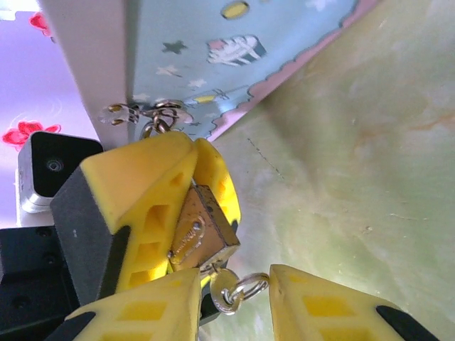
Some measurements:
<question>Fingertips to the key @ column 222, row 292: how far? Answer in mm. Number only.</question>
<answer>6</answer>
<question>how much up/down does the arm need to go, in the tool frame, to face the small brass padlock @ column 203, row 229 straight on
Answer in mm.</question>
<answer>up 16</answer>
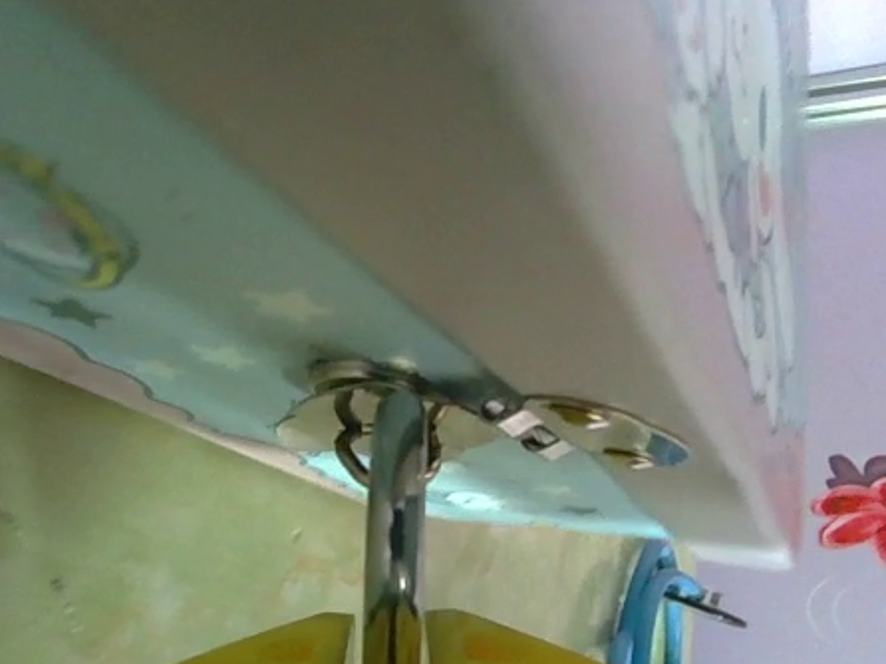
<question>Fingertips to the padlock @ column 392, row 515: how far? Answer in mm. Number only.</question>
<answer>18</answer>
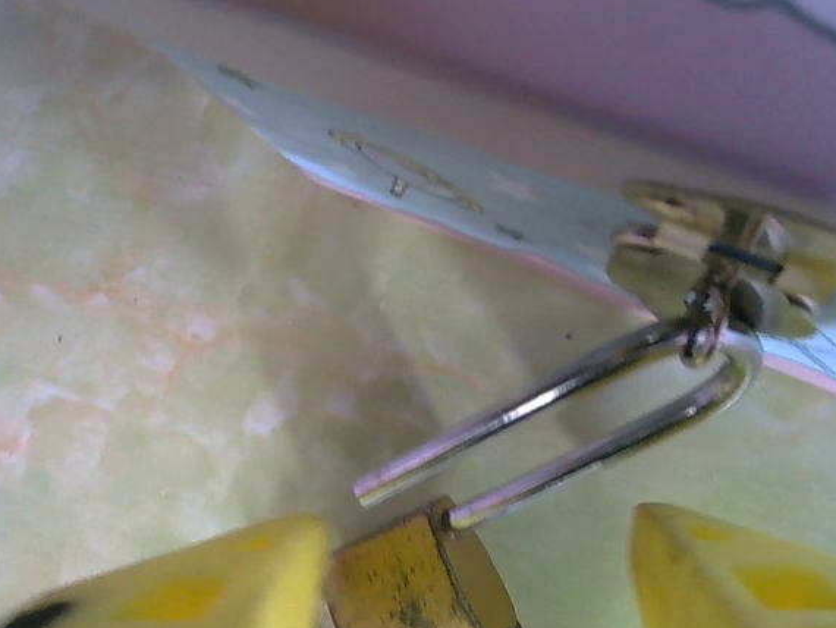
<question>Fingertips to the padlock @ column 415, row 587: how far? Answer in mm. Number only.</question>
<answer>13</answer>
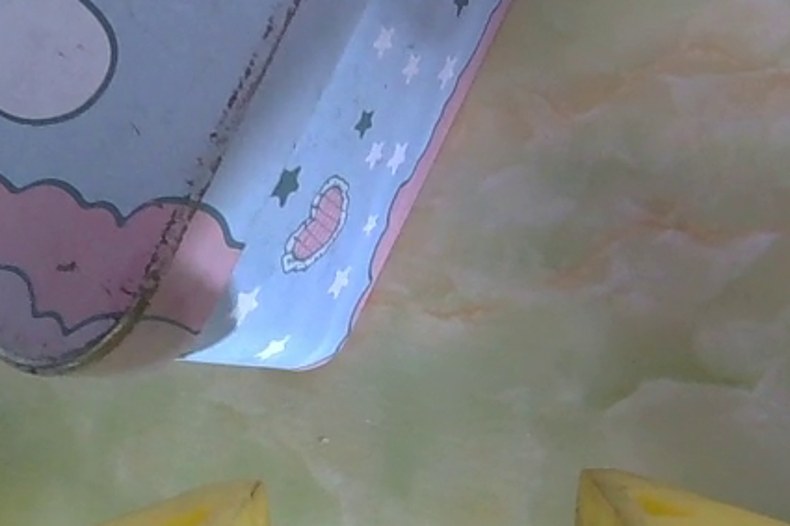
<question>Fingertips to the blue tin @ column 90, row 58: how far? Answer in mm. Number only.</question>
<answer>72</answer>
